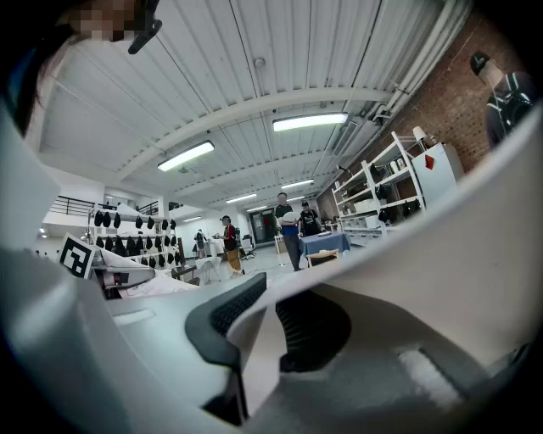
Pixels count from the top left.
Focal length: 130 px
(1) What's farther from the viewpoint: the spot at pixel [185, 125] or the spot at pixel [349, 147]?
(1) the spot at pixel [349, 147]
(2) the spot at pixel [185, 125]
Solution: (1) the spot at pixel [349, 147]
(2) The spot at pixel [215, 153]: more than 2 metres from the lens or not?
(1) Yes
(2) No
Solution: (1) Yes
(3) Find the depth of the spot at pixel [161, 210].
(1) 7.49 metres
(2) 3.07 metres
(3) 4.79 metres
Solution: (2) 3.07 metres
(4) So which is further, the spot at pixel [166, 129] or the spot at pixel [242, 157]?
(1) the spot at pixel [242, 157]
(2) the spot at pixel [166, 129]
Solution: (1) the spot at pixel [242, 157]
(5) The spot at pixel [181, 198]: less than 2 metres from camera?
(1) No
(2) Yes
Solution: (1) No
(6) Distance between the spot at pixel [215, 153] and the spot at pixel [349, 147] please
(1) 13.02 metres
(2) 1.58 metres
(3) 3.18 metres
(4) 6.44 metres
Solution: (3) 3.18 metres
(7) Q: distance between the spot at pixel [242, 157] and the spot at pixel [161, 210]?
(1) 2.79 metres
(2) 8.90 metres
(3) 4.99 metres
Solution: (1) 2.79 metres
